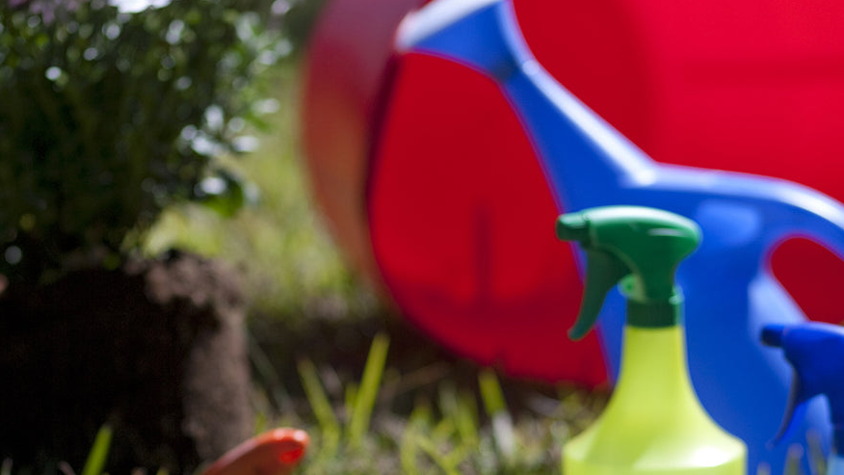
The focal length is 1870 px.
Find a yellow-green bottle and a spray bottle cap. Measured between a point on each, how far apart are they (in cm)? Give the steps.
Yellow-green bottle: pixel (649, 441), depth ≈ 97.3 cm
Spray bottle cap: pixel (630, 261), depth ≈ 95.8 cm
Offset across the image ≈ 9.2 cm
Depth offset = 97.3 - 95.8 = 1.5 cm
Total distance = √(offset across the image² + depth offset²) = √(9.2² + 1.5²) = 9.3 cm
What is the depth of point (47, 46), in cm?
106.8
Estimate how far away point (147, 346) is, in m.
1.13
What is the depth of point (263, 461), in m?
1.07
